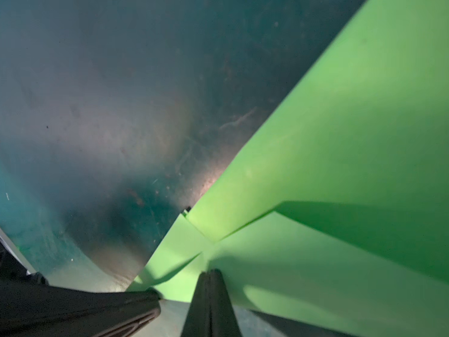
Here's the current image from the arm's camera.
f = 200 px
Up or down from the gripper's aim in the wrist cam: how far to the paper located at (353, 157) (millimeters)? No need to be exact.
64 mm up
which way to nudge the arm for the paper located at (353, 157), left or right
right
